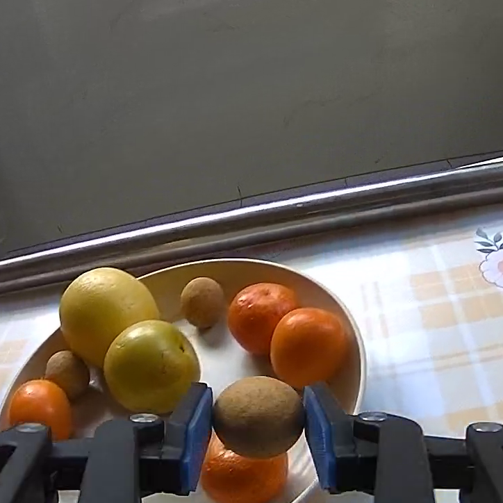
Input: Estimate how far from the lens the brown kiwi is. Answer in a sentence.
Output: The estimated depth of the brown kiwi from the camera is 0.121m.
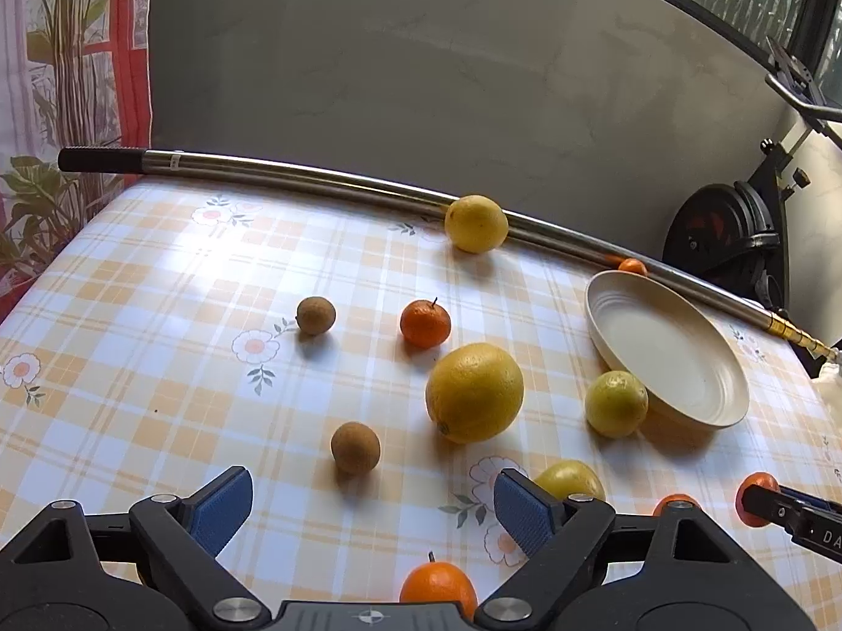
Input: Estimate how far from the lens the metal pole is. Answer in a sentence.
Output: The estimated depth of the metal pole from the camera is 0.440m.
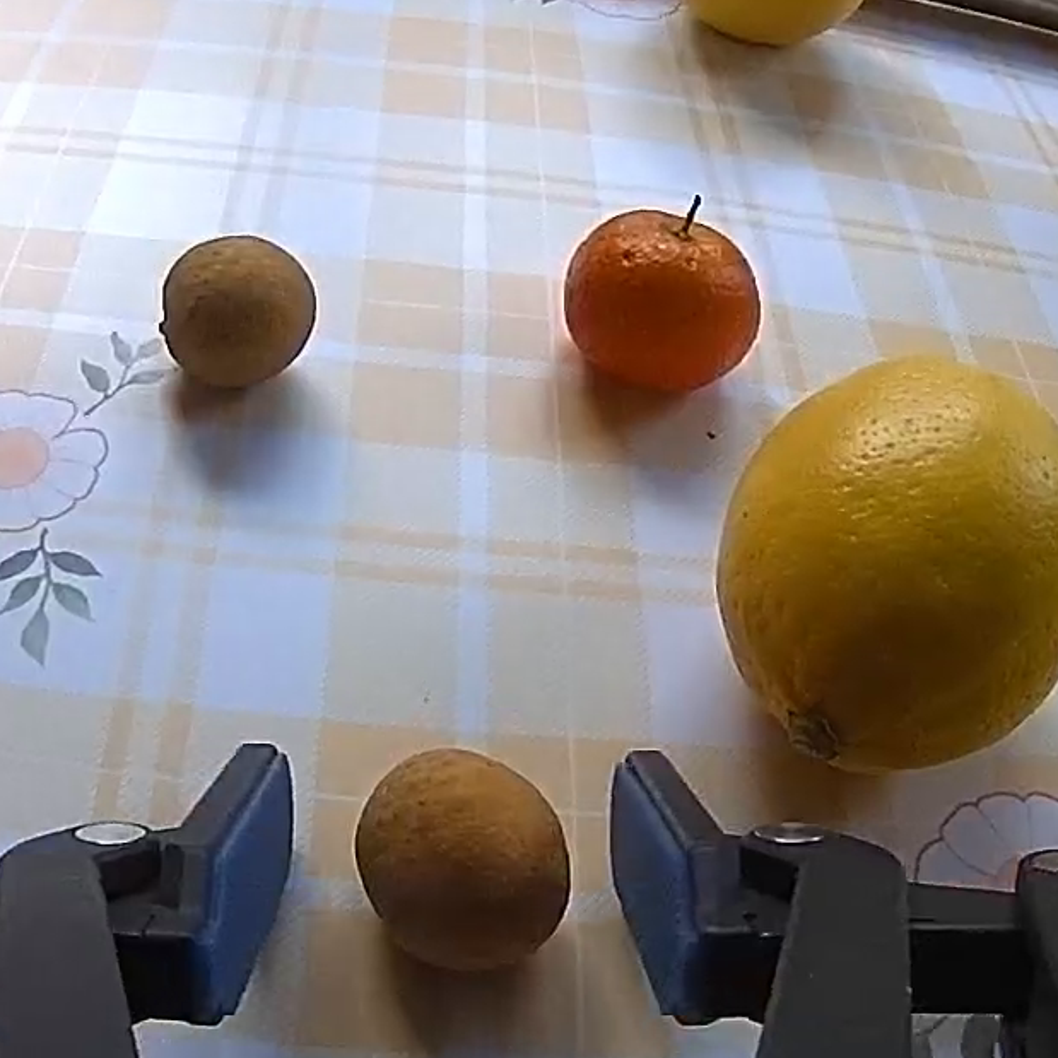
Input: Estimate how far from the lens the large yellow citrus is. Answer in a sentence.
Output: The estimated depth of the large yellow citrus from the camera is 0.154m.
